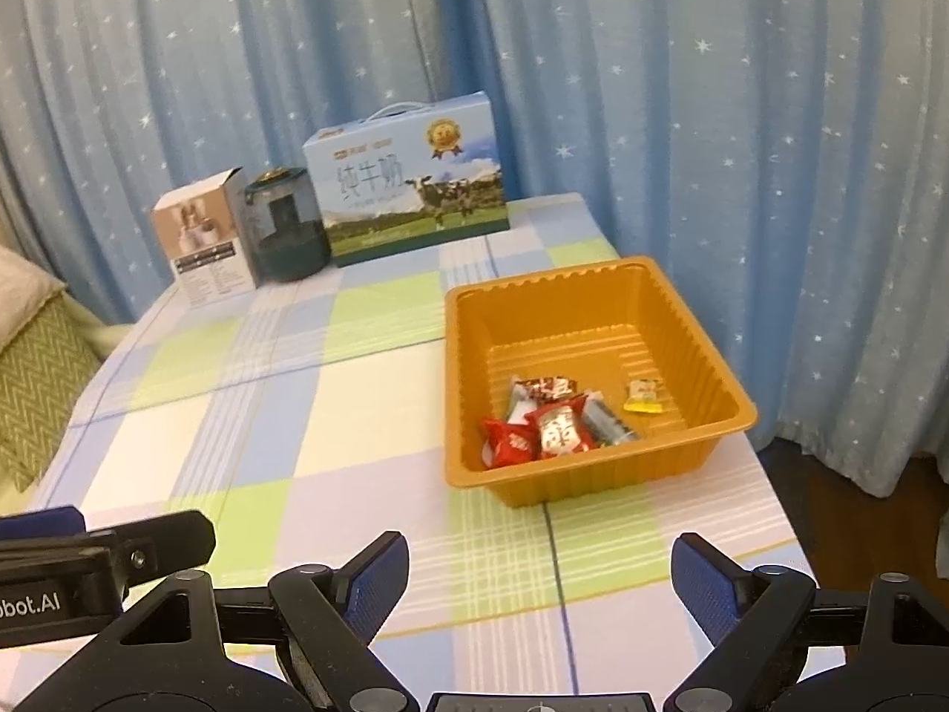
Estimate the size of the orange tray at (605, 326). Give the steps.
Actual size: about 21.7 cm
Edge pixels: (445, 404), (718, 354)
Size in pixels = sqrt((718 - 445)^2 + (404 - 354)^2) = 278 px
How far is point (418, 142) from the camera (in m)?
0.714
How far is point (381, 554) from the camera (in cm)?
10.9
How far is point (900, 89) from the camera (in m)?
0.718
